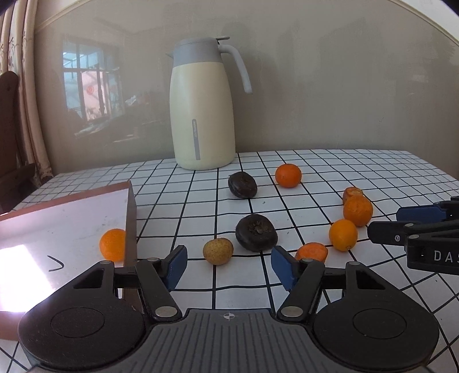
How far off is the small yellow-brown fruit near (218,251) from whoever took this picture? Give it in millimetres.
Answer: About 188 mm from the camera.
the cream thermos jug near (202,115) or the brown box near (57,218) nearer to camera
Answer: The closer one is the brown box.
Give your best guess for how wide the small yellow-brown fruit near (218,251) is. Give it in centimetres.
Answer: It's about 2.8 cm across.
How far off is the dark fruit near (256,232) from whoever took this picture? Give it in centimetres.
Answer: Approximately 20.6 cm.
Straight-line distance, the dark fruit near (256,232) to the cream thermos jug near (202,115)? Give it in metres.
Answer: 0.262 m
